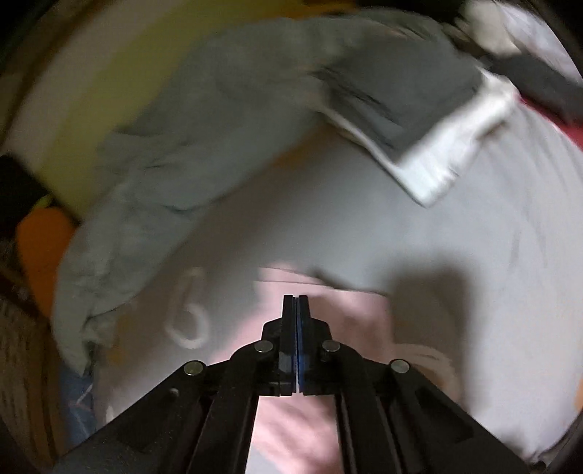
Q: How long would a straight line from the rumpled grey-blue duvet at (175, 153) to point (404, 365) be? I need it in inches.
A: about 19.0 inches
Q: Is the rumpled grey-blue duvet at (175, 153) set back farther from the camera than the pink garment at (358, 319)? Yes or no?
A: yes
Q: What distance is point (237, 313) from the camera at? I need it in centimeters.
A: about 25.2 centimeters
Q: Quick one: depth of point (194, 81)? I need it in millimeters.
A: about 458 millimeters
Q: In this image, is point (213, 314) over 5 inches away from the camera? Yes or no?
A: yes
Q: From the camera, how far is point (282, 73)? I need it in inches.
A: about 14.8 inches
